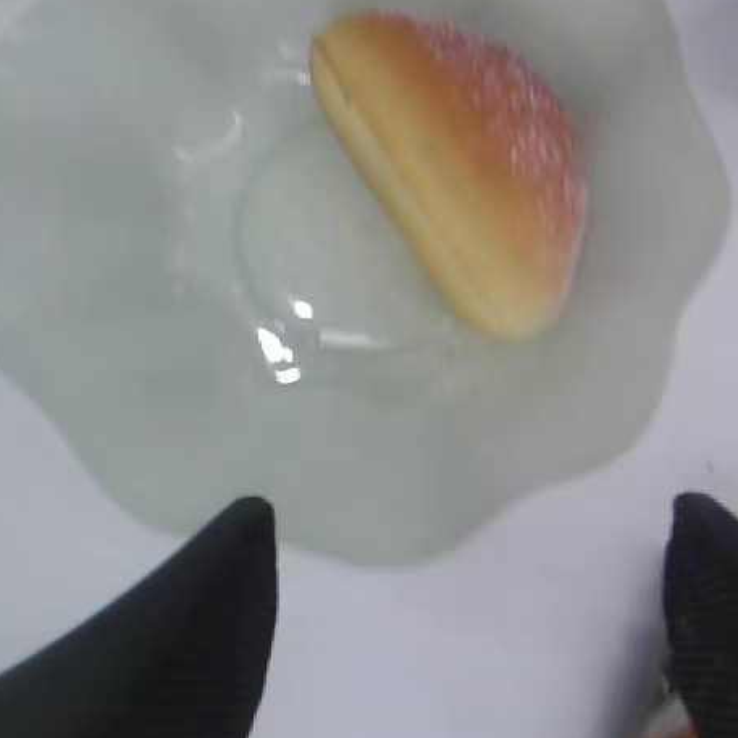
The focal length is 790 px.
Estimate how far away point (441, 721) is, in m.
0.282
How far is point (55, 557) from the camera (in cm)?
27.9
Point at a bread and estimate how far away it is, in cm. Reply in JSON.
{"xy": [456, 167], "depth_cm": 22.7}
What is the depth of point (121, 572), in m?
0.280
